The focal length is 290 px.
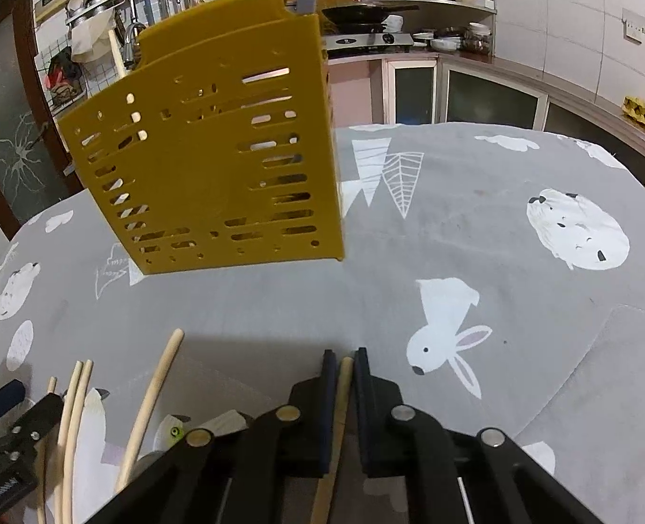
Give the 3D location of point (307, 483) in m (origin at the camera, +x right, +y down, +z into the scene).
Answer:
(-0.007, 0.084, 0.088)

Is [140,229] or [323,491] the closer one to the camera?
[323,491]

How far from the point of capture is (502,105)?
35.38 inches

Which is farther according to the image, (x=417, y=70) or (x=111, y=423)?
(x=417, y=70)

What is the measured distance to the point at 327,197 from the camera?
5.68 inches

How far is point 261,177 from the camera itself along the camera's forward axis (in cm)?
13.6

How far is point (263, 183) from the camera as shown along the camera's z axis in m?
0.139

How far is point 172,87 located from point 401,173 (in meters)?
0.177

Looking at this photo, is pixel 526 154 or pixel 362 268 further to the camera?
pixel 526 154

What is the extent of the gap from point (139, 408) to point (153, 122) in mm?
142

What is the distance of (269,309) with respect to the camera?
0.150 meters

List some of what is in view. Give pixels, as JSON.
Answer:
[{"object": "wooden chopstick", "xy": [337, 421]}]

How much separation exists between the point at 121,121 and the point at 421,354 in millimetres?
184

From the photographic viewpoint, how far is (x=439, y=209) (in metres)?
0.186

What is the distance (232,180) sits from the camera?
5.40 inches

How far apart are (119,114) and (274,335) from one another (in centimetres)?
13.9

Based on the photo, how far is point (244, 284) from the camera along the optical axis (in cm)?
16.4

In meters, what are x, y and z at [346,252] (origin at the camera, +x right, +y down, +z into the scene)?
(0.014, -0.005, 0.170)
